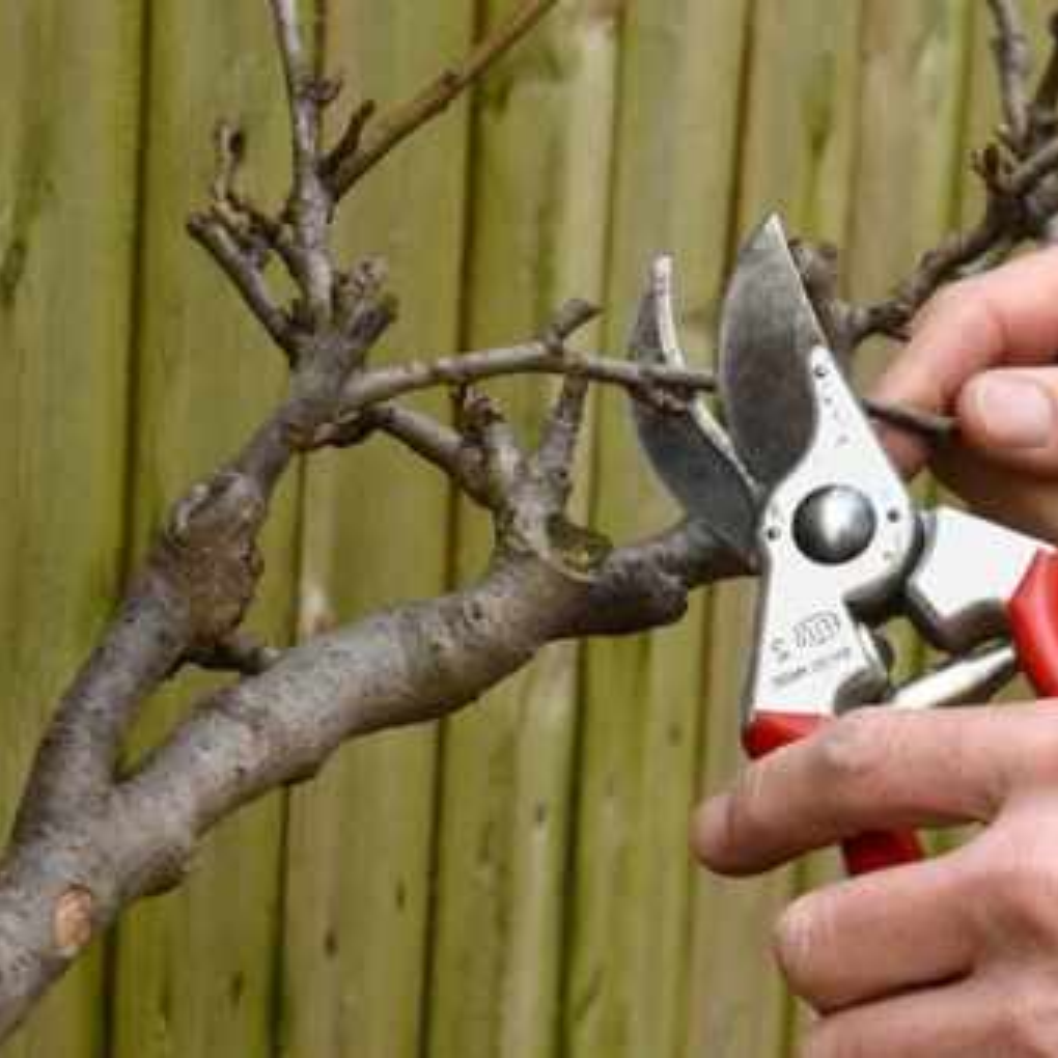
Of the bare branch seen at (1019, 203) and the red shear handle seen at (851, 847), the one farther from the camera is the bare branch.
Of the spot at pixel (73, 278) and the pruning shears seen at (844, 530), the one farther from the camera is the spot at pixel (73, 278).
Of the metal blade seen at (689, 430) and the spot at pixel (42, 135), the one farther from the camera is the spot at pixel (42, 135).
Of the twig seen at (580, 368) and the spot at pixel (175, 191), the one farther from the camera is the spot at pixel (175, 191).
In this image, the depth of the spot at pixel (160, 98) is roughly 117.4 cm.
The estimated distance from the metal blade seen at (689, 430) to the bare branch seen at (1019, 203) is 12.4 cm.
